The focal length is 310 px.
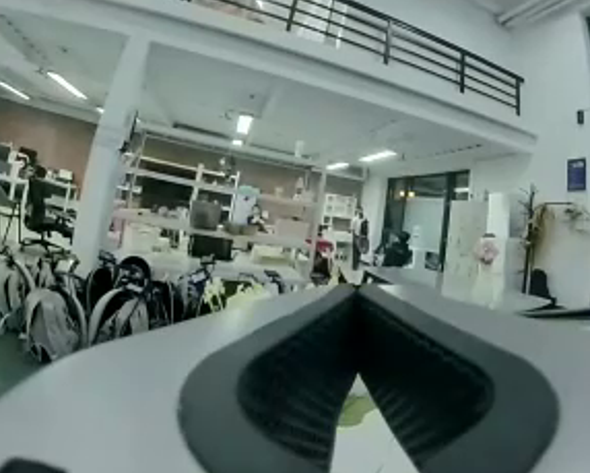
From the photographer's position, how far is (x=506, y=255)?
357.9 cm

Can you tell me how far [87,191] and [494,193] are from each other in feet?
16.827

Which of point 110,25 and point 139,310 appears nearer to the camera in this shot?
point 139,310

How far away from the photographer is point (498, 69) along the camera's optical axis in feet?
10.934

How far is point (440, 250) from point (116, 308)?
5378 mm

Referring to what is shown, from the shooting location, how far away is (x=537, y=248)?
350.6cm

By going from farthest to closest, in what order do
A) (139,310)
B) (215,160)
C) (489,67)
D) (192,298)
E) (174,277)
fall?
(215,160), (489,67), (174,277), (192,298), (139,310)

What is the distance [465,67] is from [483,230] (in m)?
2.396

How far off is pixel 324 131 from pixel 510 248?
126.33 inches

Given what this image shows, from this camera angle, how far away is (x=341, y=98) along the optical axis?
117.84 inches

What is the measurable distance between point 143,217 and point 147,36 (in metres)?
1.647

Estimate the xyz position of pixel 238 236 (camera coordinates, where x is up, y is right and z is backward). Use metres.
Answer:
(-0.008, -0.511, -2.907)

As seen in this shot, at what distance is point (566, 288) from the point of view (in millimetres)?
3134

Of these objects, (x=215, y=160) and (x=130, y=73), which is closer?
(x=130, y=73)

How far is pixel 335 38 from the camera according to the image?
2.971 metres

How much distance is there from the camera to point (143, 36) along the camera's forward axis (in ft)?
7.734

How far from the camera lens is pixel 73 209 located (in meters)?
6.574

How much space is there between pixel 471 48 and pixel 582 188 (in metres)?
2.503

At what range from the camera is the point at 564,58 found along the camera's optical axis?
282.2 cm

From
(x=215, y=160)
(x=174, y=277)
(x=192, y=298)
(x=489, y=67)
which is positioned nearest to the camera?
(x=192, y=298)

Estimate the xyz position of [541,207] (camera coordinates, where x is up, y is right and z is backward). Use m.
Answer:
(0.178, 3.156, -3.330)

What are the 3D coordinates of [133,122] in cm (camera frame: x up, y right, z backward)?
(91.3, -146.7, -254.8)

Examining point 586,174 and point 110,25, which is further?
point 586,174
